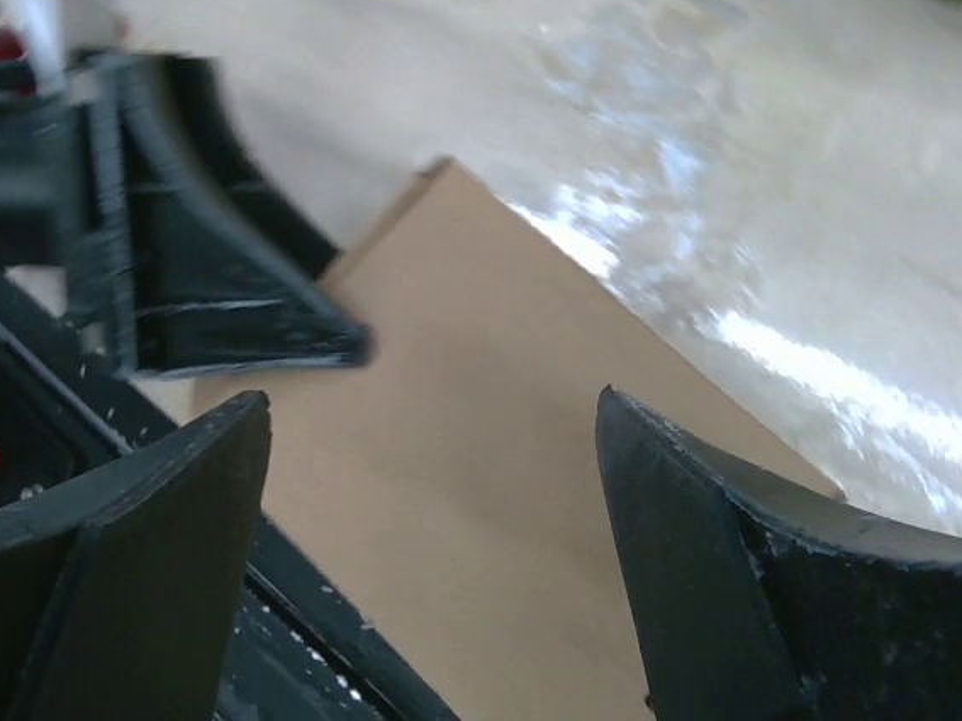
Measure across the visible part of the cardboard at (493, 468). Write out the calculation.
Actual size ≈ 13.9 cm
Edge pixels: (367, 617), (628, 311)
Size in pixels = √((628 − 367)² + (617 − 311)²) = 402 px
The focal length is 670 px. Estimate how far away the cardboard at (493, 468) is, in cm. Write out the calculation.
Depth = focal length × actual size / size in pixels = 670 × 13.9 / 402 = 23.2 cm
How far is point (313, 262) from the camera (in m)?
0.282
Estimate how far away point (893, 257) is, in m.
0.253
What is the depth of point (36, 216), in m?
0.218
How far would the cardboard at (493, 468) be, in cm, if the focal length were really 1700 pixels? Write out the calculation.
Depth = focal length × actual size / size in pixels = 1700 × 13.9 / 402 = 58.8 cm
